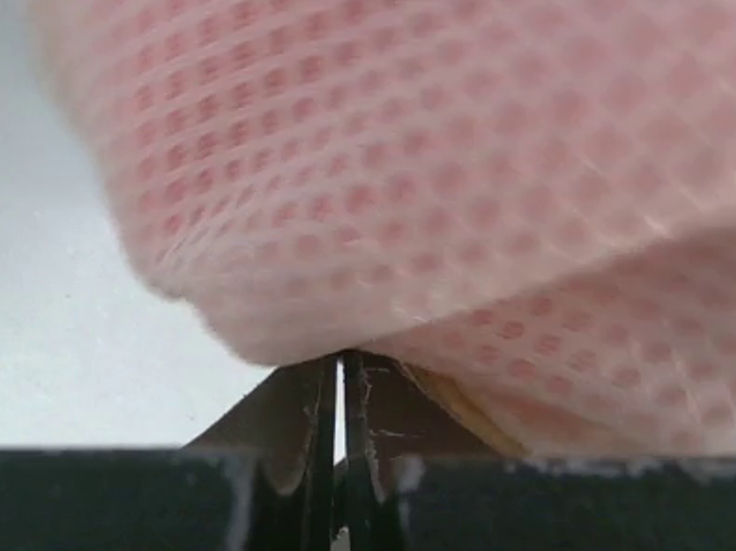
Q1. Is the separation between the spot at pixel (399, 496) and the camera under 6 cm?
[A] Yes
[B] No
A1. [A]

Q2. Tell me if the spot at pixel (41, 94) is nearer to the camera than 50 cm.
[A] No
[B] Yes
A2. [B]

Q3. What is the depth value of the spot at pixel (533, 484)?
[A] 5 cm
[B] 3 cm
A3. [B]

